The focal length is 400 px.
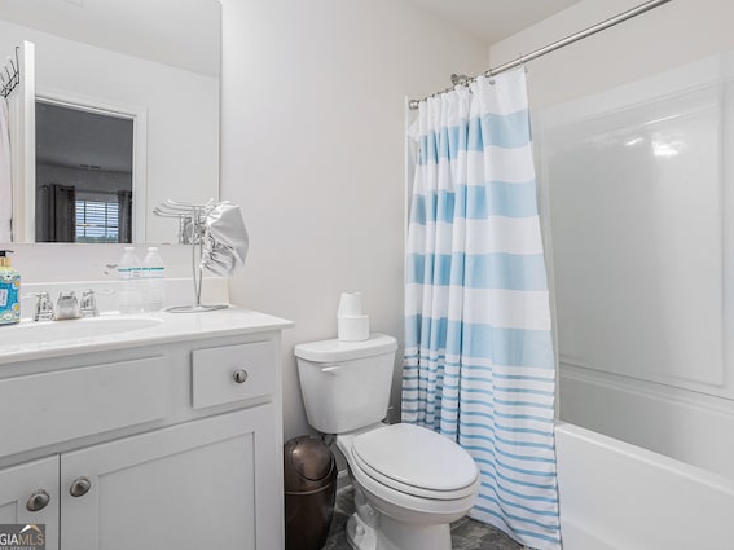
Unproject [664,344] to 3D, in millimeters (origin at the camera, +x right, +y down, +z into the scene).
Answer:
(1350, 317, 1776)

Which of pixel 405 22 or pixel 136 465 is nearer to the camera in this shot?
pixel 136 465

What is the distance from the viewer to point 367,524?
4.83 ft

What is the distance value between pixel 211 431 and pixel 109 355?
1.04ft

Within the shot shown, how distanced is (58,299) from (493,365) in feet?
4.85

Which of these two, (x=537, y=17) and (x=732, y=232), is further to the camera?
(x=537, y=17)

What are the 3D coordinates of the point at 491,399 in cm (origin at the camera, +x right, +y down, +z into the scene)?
(51, 51, 163)

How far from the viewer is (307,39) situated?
1.76 meters

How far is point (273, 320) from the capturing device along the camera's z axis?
47.6 inches

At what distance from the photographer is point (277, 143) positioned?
5.52 ft

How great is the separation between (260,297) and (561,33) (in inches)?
83.9

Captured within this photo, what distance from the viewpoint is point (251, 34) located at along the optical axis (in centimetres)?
161

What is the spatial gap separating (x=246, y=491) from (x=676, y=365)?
5.99 ft

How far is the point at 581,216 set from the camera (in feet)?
6.75

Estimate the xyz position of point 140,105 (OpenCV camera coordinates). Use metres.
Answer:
(-0.79, -0.59, 1.42)

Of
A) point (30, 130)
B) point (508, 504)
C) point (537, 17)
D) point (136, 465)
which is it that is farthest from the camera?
point (537, 17)

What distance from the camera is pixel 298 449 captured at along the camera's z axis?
1.48m

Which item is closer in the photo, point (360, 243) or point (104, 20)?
point (104, 20)

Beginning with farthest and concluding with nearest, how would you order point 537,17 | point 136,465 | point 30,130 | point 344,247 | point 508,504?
point 537,17 → point 344,247 → point 508,504 → point 30,130 → point 136,465

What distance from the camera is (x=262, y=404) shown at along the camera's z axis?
3.76 ft

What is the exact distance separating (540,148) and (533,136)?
8 centimetres

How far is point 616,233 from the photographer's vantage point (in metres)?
1.93

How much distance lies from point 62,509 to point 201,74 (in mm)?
1397
